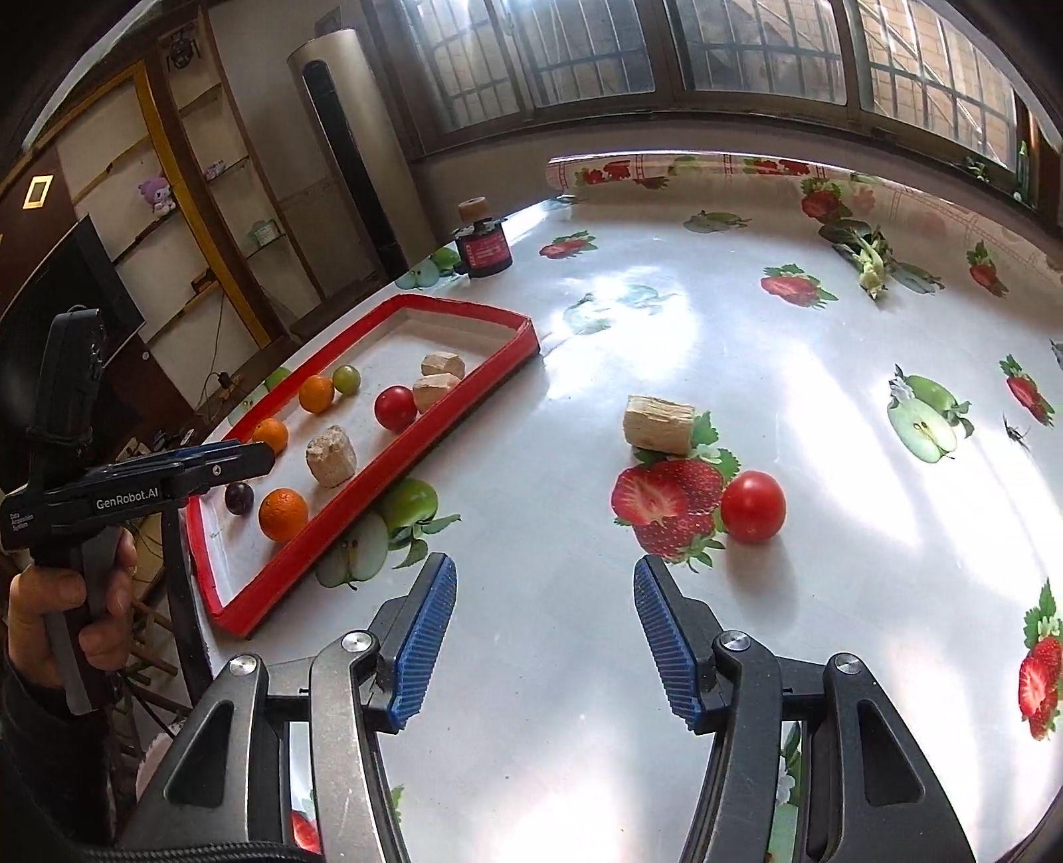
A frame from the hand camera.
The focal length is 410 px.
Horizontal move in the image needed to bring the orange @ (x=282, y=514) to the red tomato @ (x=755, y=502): right.
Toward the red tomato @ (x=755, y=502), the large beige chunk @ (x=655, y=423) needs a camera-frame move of 3 centimetres right, 4 centimetres down and 4 centimetres back.
